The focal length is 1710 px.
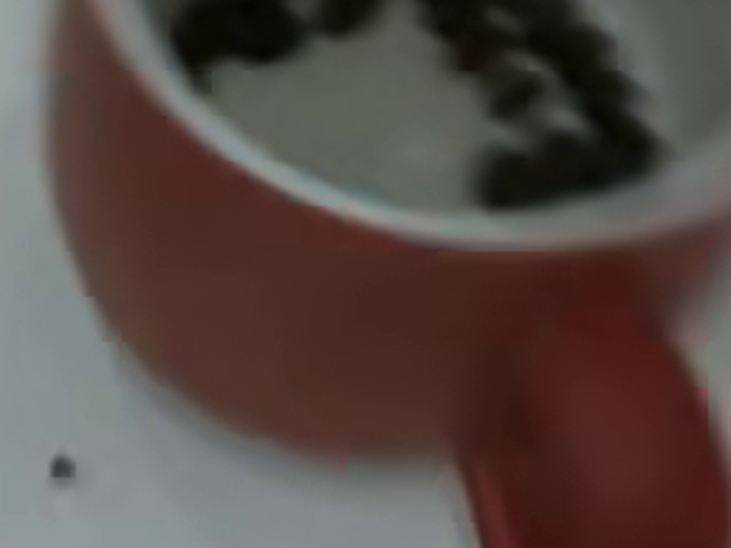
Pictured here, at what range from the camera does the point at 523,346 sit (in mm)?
170

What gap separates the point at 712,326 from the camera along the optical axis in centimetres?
24.7

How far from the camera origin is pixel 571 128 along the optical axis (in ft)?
0.82

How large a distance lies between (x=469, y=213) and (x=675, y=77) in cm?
3.5

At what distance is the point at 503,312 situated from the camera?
0.16 metres

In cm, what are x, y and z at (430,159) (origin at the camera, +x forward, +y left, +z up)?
(24.9, -0.9, 1.6)

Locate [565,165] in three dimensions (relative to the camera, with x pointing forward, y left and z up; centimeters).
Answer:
(24.7, -2.8, 1.5)

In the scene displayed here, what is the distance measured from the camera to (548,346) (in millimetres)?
167

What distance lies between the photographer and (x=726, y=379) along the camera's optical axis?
0.24 metres

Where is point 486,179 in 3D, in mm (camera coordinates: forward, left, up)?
(249, -17, 13)

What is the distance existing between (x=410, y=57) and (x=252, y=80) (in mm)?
23

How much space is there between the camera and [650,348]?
16.8 cm

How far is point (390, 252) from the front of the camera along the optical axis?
0.16 metres

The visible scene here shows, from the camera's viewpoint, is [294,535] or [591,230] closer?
[591,230]

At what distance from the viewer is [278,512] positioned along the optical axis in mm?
234

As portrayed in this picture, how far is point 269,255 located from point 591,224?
0.118ft

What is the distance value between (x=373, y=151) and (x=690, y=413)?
92 millimetres

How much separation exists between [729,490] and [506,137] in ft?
0.30

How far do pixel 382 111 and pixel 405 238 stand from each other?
3.90 inches
